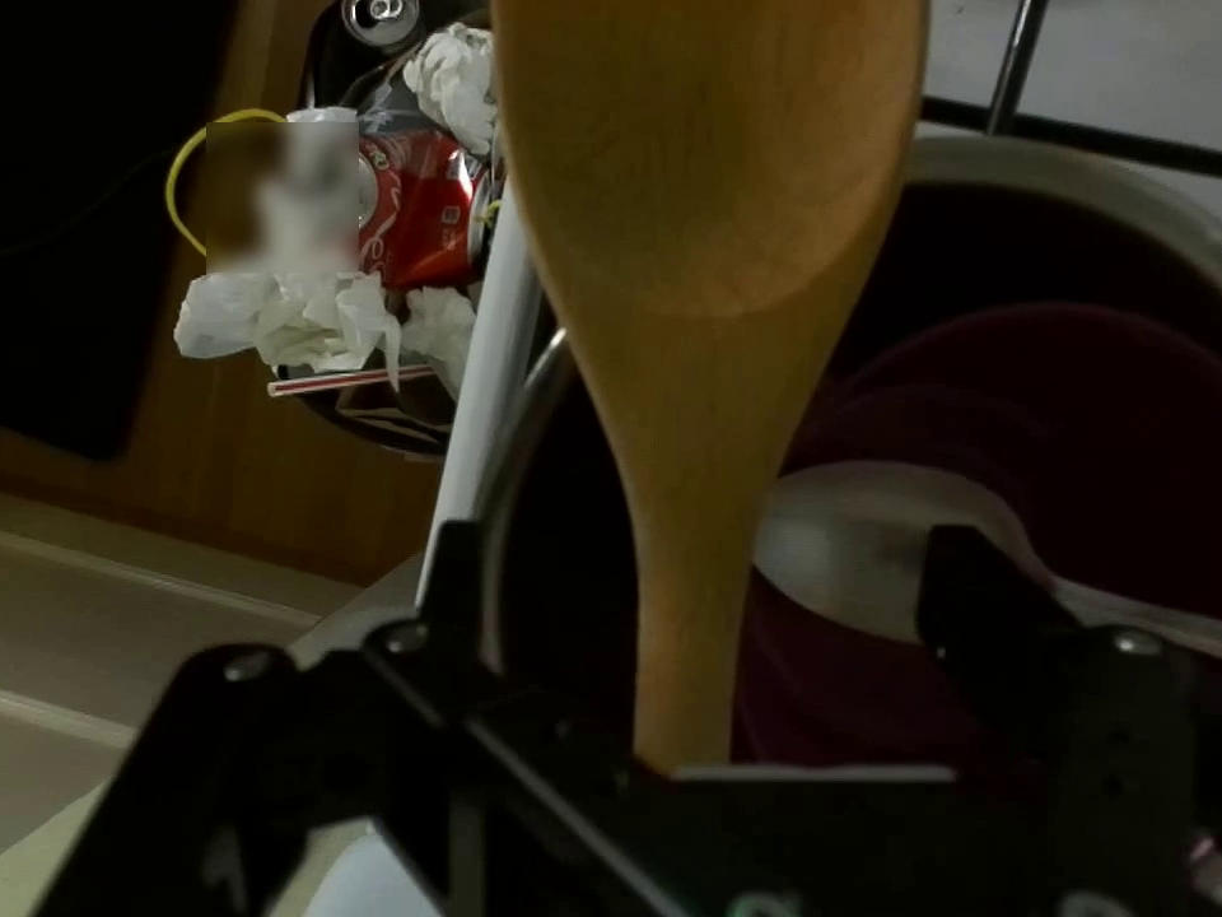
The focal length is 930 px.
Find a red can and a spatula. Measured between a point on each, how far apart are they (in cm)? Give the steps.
Red can: at (424, 180), depth ≈ 57.6 cm
Spatula: at (702, 265), depth ≈ 14.0 cm
Offset across the image ≈ 17.0 cm
Depth offset = 57.6 - 14.0 = 43.6 cm
Distance = √(offset across the image² + depth offset²) = √(17.0² + 43.6²) = 46.8 cm
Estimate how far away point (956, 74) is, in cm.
26.6
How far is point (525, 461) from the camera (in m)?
0.18
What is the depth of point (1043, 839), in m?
0.08
